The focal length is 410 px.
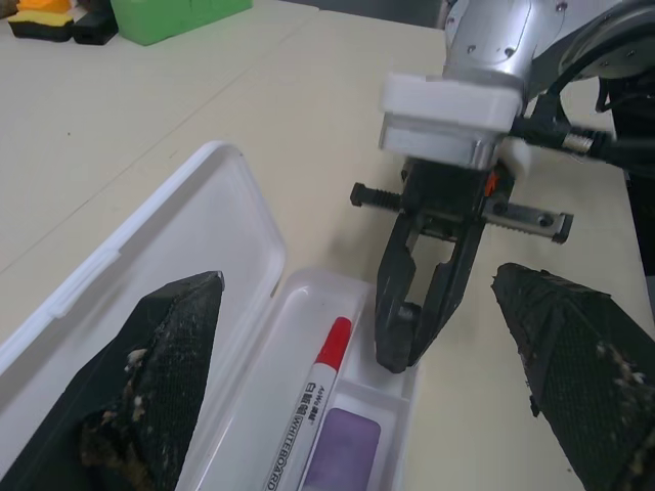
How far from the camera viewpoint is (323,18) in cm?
59.9

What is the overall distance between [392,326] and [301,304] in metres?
0.070

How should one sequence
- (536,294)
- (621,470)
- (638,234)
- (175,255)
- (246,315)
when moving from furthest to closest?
(638,234), (246,315), (175,255), (536,294), (621,470)

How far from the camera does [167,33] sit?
1.692 feet

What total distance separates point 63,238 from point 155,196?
0.544 ft

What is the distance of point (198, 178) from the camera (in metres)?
0.174

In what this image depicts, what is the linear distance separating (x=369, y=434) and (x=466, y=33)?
196 millimetres

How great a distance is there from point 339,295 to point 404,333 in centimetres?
6.5

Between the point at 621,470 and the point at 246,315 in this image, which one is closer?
the point at 621,470

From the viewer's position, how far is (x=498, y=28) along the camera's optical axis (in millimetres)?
185

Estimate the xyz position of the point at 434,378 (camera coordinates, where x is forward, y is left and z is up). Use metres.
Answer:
(0.214, -0.057, -0.070)

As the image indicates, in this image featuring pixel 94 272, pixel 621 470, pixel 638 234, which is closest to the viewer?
pixel 621 470

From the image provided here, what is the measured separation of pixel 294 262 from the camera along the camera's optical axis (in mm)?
265

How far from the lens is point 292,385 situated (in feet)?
0.690

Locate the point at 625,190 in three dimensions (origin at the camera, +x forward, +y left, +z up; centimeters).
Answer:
(33.3, -24.9, 4.8)

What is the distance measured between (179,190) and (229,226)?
0.041 m

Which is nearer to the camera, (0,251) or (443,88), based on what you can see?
(443,88)

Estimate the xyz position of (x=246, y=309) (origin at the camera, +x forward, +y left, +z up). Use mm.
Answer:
(229, 46, -35)

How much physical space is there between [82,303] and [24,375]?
0.025 metres

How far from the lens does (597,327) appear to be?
2.66 inches

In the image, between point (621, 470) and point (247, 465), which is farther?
point (247, 465)

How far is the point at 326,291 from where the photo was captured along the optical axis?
251mm

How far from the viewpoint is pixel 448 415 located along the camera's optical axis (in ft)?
0.661
